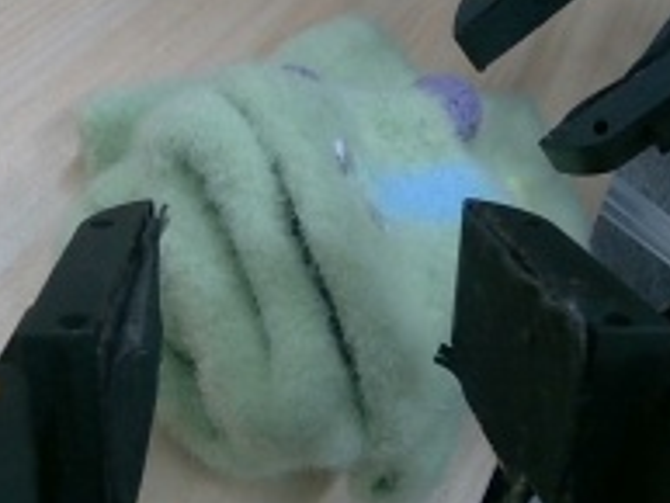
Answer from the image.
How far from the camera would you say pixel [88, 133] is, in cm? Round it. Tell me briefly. The camera is separated from pixel [88, 133] by 16 centimeters.
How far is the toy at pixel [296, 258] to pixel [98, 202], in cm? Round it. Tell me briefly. Measured in 3D, the distance from the toy at pixel [296, 258] to pixel [98, 202] is 4 centimeters.
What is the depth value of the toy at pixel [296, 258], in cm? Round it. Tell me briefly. The toy at pixel [296, 258] sits 14 centimeters from the camera.
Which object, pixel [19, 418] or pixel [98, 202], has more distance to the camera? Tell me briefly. Of pixel [19, 418] and pixel [98, 202], the one farther from the camera is pixel [98, 202].
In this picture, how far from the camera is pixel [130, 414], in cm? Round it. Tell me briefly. Pixel [130, 414] lies at roughly 8 centimeters from the camera.
